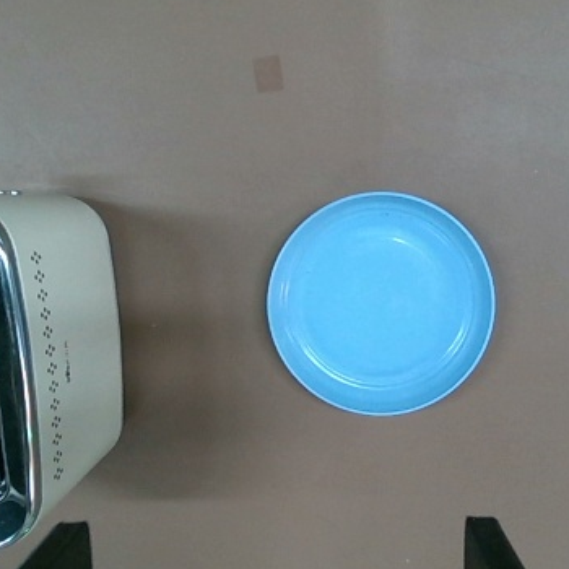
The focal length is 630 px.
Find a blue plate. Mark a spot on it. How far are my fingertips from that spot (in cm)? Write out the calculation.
Where the fingertips would meet: pixel (282, 531), depth ≈ 16.4 cm
Blue plate: pixel (379, 298), depth ≈ 56.7 cm
Forward = object depth - fingertip depth = 56.7 - 16.4 = 40.3 cm
Right of the fingertips ≈ 6.2 cm
Down from the fingertips ≈ -5.8 cm
Total distance = √(forward² + right² + down²) = √(40.3² + 6.2² + (-5.8)²) = 41.2 cm
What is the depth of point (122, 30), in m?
0.55
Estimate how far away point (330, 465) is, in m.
0.60
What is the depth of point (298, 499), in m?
0.61
